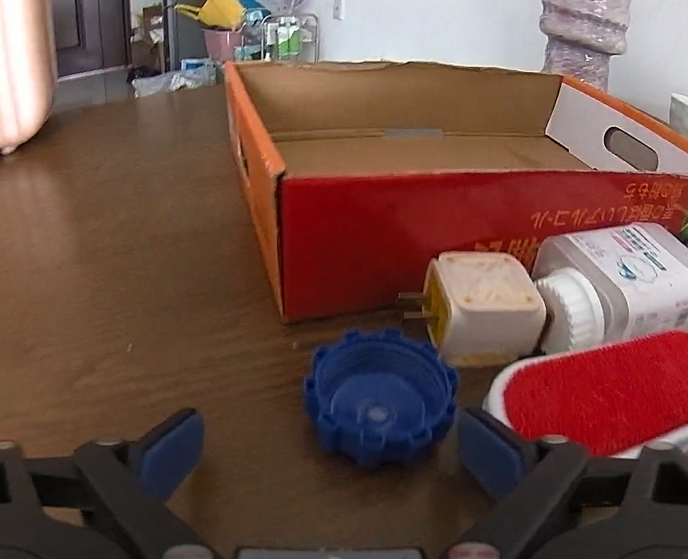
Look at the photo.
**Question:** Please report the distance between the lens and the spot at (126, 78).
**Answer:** 141.3 inches

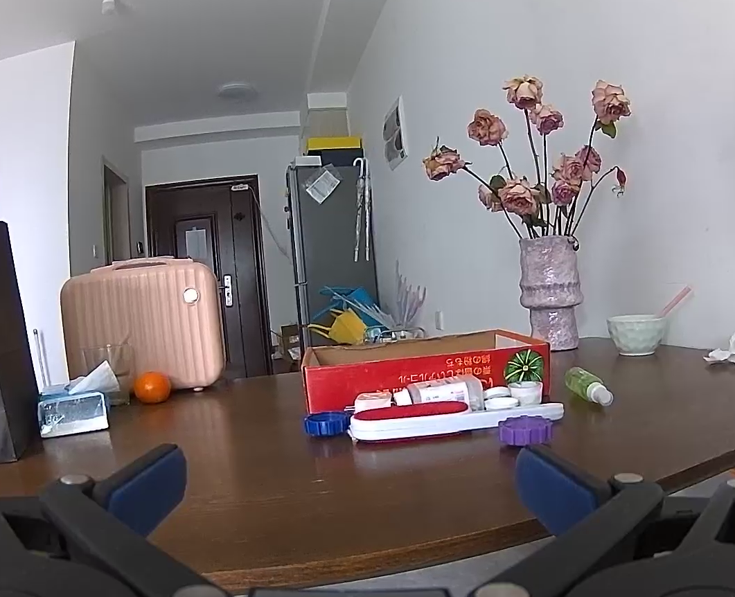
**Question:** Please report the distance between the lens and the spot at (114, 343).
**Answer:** 33.8 inches

